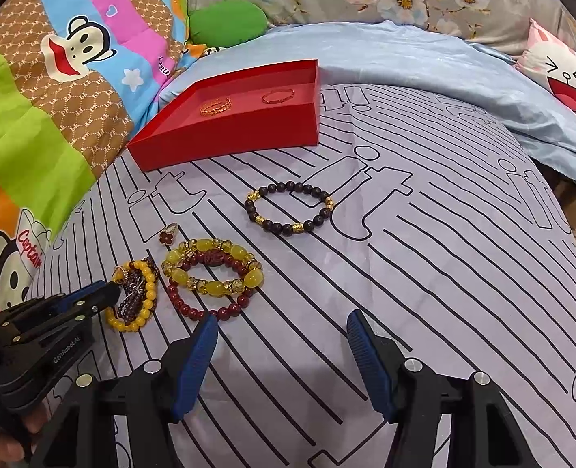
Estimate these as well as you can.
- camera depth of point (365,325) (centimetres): 10.1
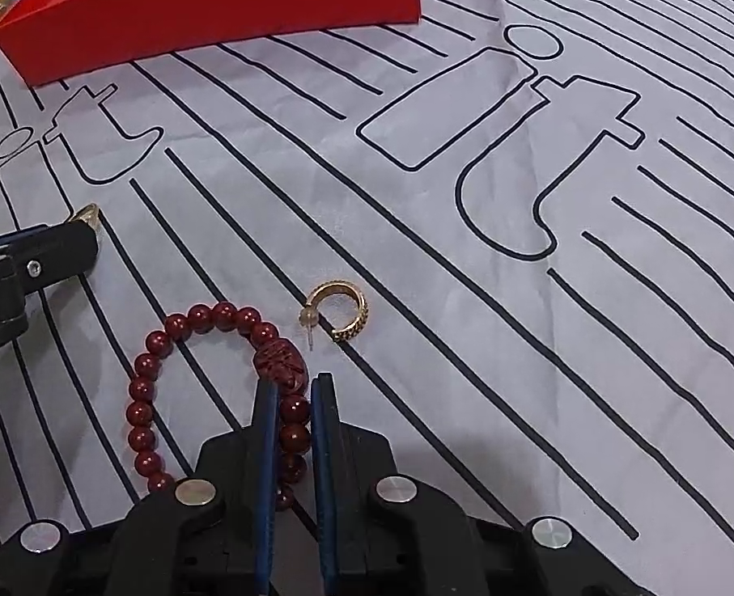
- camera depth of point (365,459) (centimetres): 9.0
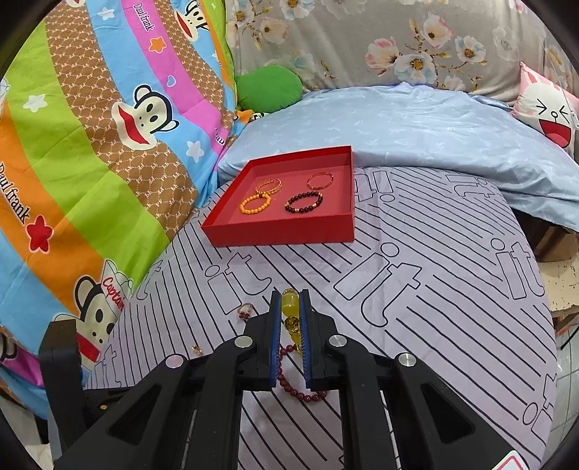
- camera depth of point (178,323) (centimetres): 28.2
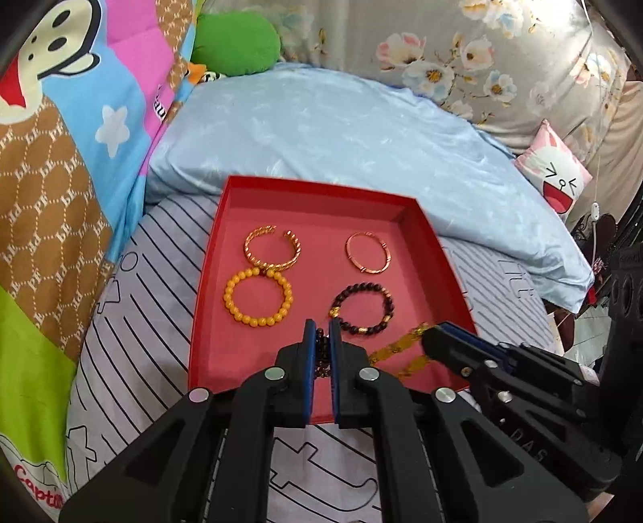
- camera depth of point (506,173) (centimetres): 65.2
